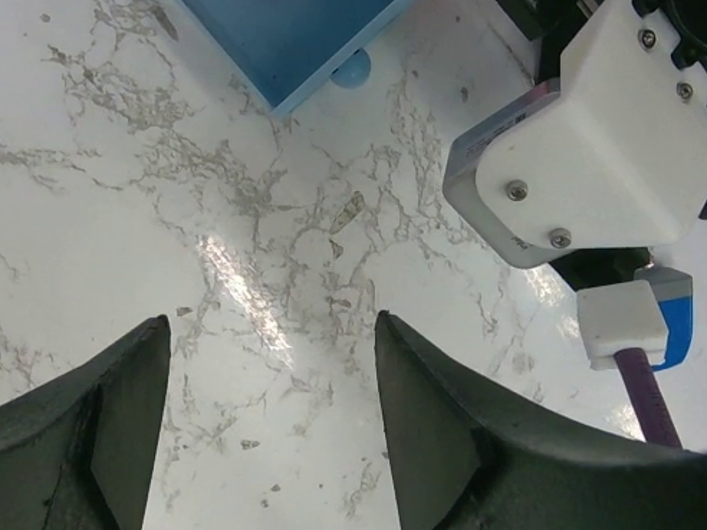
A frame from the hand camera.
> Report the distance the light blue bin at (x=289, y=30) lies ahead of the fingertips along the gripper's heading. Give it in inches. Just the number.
7.3
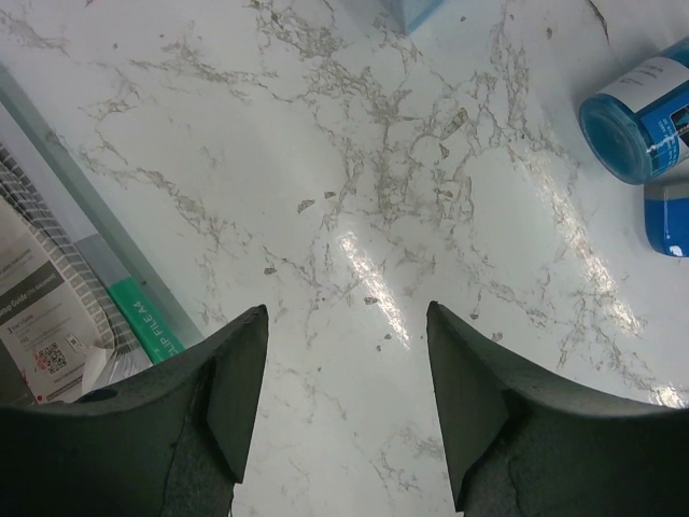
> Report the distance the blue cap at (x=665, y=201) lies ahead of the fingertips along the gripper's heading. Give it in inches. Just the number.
5.0
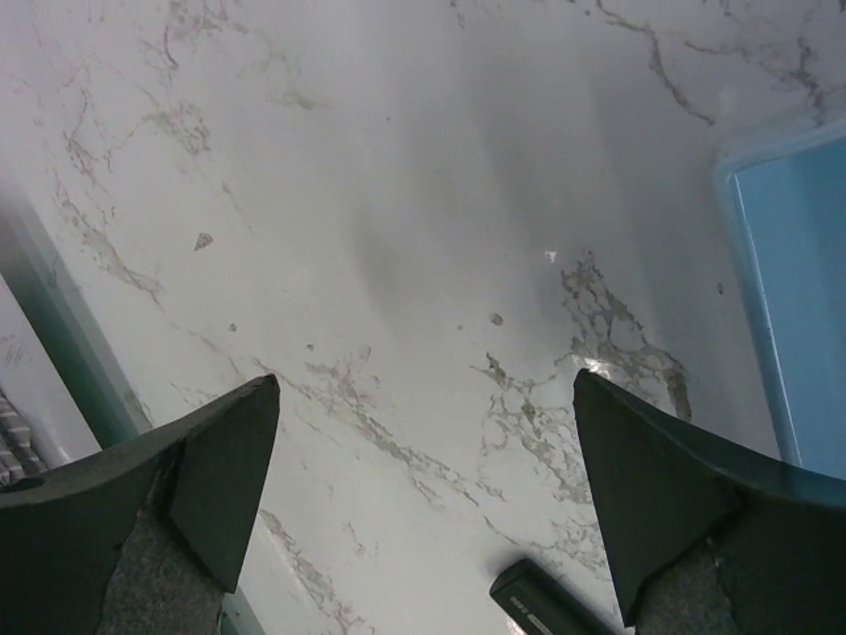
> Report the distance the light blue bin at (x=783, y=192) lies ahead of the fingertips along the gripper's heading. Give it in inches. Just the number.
1.0
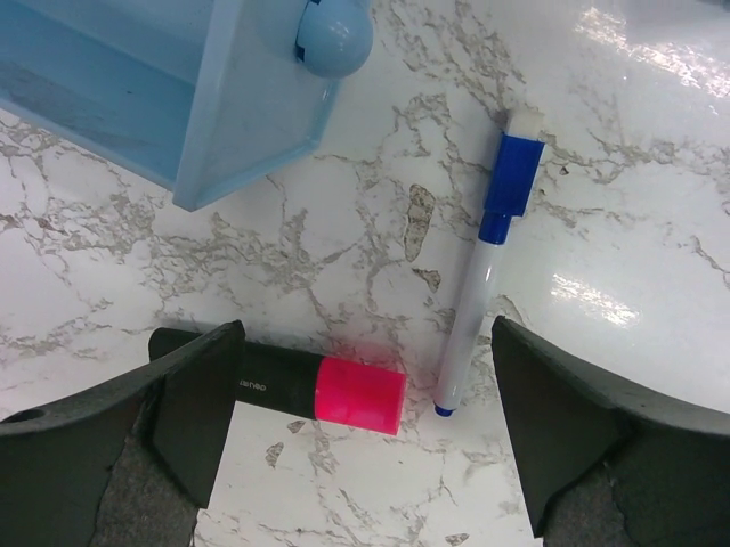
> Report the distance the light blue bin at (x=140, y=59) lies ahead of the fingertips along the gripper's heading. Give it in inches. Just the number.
2.8
